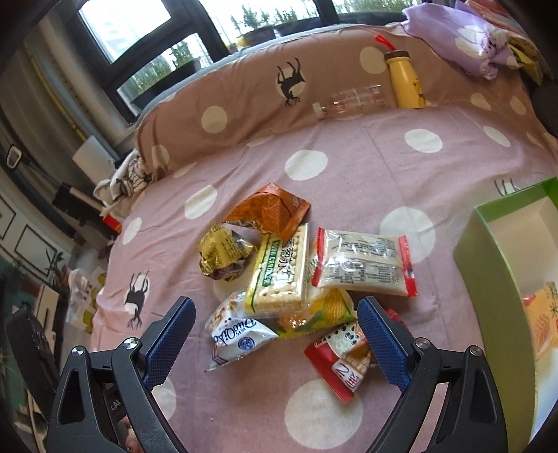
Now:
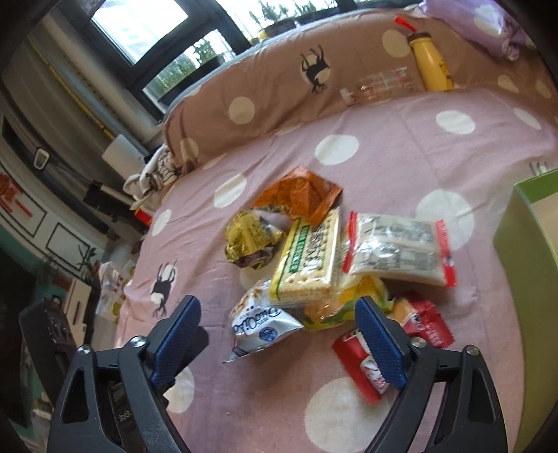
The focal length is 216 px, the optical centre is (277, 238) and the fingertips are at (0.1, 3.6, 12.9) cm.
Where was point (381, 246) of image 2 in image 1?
[346, 261]
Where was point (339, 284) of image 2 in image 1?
[309, 296]
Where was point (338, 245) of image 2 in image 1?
[307, 260]
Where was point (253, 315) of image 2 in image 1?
[231, 326]
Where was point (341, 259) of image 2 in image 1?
[310, 273]
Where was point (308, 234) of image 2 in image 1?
[278, 249]
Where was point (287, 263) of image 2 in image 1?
[260, 277]
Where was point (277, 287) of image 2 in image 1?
[252, 300]
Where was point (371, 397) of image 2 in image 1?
[344, 396]
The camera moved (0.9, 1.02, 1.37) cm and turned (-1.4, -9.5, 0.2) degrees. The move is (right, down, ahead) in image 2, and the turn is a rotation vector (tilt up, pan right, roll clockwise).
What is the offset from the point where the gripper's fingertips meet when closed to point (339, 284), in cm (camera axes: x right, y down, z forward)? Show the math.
In image 1: (309, 296)
Lens distortion: small
Without the rotation = (309, 296) rotated by (1.4, 9.5, -0.2) degrees = (347, 292)
Parallax in x = 347 - 339 = 8 px, too small to triangulate
Depth ≈ 17.0 cm
Right of the camera ≈ 5.1 cm
Down from the camera ≈ 3.8 cm
From the fingertips = (right, down, depth) - fingertips = (5.1, 3.8, 17.0) - (0.1, 3.6, 12.9) = (5.0, 0.2, 4.1) cm
Between the fingers? no
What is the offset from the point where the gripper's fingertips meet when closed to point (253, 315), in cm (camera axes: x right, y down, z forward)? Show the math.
In image 1: (231, 326)
Lens distortion: too large to triangulate
Depth ≈ 16.6 cm
Right of the camera ≈ -1.9 cm
Down from the camera ≈ 6.2 cm
From the fingertips = (right, down, depth) - fingertips = (-1.9, 6.2, 16.6) - (0.1, 3.6, 12.9) = (-2.0, 2.6, 3.7) cm
Between the fingers? no
